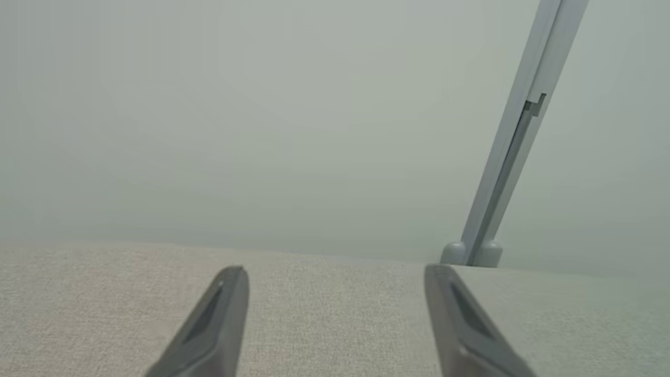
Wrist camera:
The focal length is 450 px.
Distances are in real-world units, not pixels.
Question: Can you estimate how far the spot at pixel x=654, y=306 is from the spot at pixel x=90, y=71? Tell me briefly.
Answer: It's about 29.1 inches.

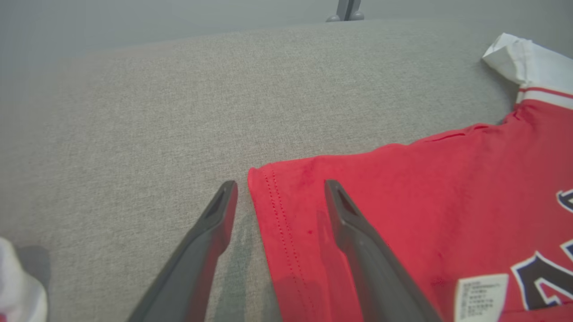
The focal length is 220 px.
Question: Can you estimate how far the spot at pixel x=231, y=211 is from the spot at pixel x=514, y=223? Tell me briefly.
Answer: It's about 7.3 inches.

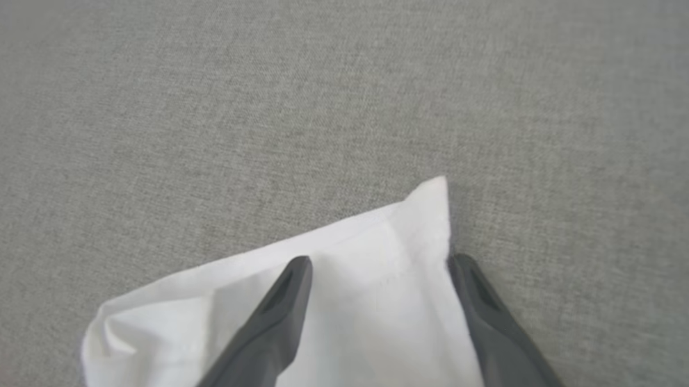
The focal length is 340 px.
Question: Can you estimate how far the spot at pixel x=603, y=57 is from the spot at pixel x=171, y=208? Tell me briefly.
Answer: It's about 6.6 inches.

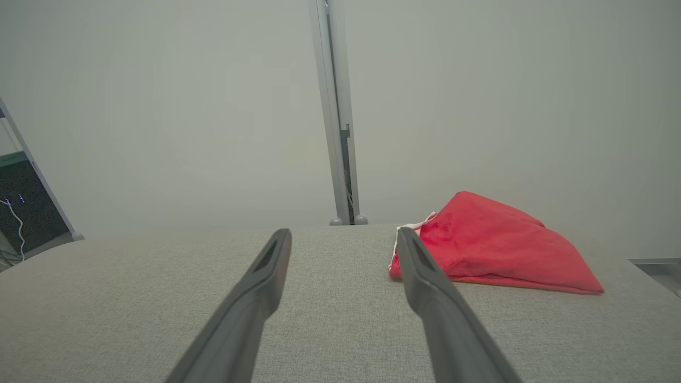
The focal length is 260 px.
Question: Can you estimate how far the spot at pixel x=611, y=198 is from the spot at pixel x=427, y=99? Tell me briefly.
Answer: It's about 21.6 inches.

